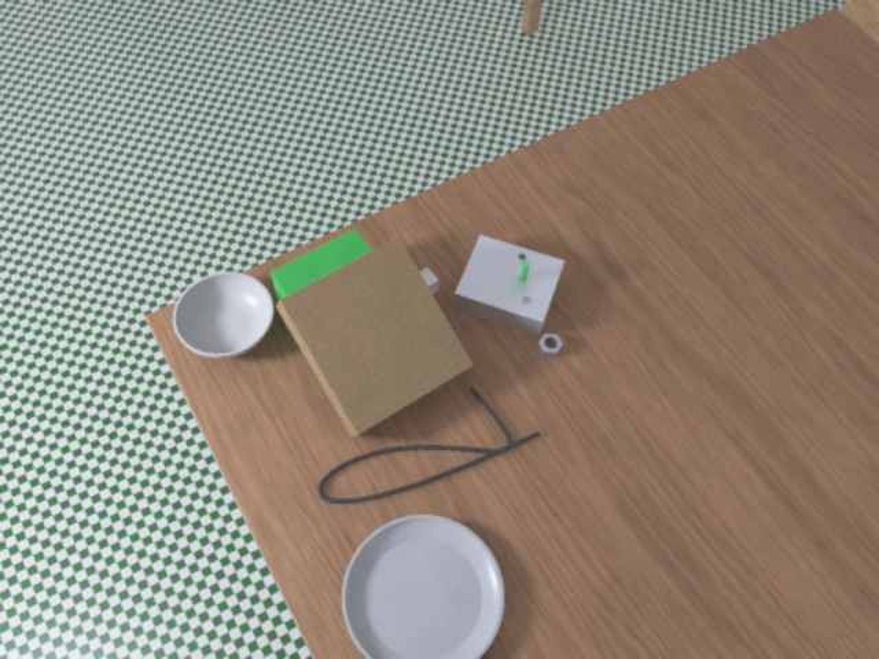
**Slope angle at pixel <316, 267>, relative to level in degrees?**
0

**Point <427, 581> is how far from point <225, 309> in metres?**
0.42

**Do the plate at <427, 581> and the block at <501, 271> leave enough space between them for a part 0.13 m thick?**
Yes

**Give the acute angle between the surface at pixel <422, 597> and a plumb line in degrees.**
90

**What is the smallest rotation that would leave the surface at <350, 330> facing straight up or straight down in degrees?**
26

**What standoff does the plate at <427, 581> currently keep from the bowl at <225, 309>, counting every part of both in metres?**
0.26

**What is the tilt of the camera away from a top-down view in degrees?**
31

